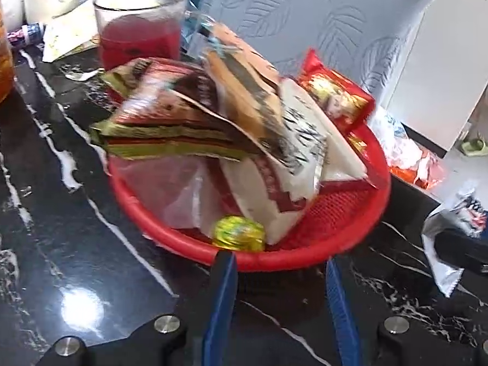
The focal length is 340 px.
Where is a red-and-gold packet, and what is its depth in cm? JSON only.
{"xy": [345, 102], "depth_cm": 21.5}
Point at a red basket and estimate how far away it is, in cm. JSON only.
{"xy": [339, 220], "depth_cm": 18.5}
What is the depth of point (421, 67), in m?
1.40
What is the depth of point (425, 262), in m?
0.24
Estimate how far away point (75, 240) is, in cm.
19.8
